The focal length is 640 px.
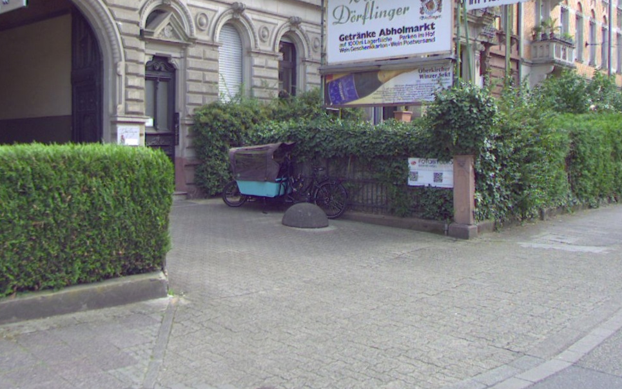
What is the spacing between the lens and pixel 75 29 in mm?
12805

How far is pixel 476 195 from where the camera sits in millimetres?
10556

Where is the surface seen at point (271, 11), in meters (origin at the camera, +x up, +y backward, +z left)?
(4.39, -15.76, 0.99)

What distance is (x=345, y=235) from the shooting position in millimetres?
10001

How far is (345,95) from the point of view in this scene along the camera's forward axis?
1210 centimetres

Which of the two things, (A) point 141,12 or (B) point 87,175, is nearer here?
(B) point 87,175

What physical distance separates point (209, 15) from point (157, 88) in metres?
2.15

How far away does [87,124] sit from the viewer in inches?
504

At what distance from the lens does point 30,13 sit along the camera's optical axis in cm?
1394

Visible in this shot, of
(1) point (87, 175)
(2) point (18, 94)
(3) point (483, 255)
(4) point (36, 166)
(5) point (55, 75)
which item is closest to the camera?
(4) point (36, 166)

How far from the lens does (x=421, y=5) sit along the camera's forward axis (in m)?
11.2

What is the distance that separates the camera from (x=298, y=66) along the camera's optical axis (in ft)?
56.2

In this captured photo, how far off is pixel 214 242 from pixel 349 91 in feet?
14.8

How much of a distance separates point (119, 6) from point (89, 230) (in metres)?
7.91

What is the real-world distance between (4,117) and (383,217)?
10122mm

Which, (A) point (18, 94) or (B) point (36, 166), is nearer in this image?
(B) point (36, 166)

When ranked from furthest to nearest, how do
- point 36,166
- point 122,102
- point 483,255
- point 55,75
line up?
point 55,75 > point 122,102 > point 483,255 > point 36,166

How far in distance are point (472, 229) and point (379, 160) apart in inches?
76.1

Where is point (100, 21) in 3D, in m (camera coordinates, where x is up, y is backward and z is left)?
(3.20, -11.70, 4.04)

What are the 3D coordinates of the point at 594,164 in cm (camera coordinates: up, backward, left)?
(70, -1578, -630)

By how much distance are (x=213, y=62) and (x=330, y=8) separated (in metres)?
3.30

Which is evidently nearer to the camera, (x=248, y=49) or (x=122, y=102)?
(x=122, y=102)

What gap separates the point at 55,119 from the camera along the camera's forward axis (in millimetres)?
13924
